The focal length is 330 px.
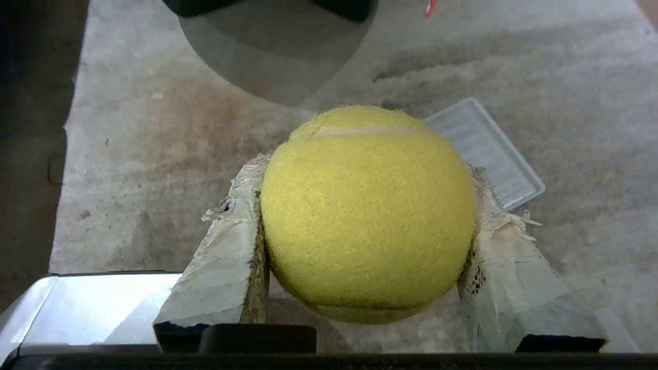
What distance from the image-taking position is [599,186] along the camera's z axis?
696 millimetres

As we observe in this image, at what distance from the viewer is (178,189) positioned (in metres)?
0.773

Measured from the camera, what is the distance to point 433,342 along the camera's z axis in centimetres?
62.0

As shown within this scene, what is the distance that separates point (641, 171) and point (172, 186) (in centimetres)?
104.3

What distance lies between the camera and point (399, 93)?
0.813 metres

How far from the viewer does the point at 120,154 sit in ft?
2.695

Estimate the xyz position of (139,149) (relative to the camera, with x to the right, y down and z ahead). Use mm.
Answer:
(-476, -94, 821)

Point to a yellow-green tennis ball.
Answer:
(367,213)

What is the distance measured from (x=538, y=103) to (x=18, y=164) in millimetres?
1299

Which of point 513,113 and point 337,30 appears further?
point 337,30

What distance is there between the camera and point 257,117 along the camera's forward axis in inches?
32.41

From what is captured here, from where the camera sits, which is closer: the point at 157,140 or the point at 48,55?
the point at 157,140

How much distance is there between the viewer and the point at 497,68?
81.7 cm

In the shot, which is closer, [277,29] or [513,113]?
[513,113]

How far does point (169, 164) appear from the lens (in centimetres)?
79.9

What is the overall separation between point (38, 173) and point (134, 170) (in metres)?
0.255

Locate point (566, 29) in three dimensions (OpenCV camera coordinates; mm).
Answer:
(616, -410, 846)
